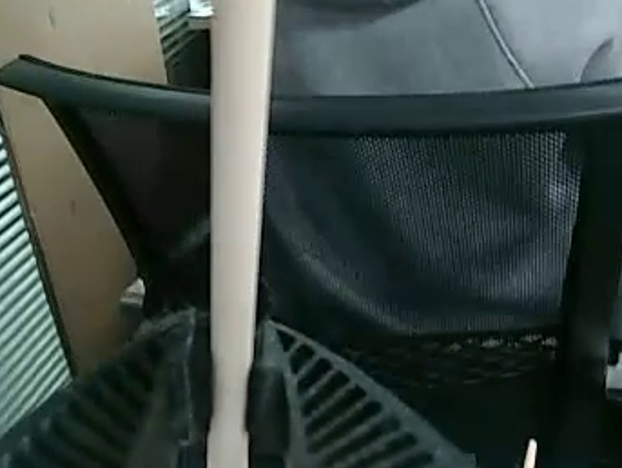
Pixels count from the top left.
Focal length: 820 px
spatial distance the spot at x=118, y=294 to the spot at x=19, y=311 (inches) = 5.9
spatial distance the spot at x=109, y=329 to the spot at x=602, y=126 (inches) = 28.2
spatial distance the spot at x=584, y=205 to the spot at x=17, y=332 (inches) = 31.4
